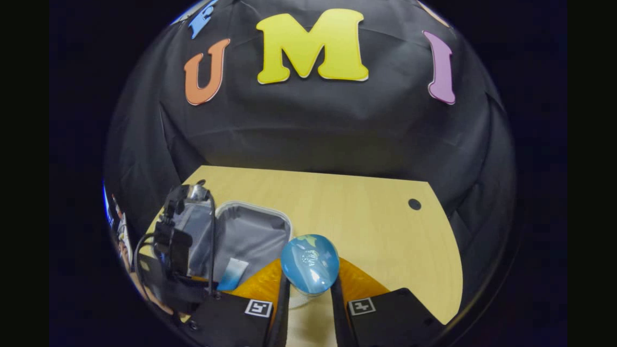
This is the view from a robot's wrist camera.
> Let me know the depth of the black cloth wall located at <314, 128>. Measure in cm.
~60.5 centimeters.
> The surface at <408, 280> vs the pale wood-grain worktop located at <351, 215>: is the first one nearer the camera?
Yes.
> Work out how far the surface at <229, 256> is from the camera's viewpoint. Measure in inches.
~12.8 inches.
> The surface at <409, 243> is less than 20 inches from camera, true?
Yes.
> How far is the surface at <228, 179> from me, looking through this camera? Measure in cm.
~62.3 centimeters.
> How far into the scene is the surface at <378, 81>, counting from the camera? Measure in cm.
~46.3 centimeters.
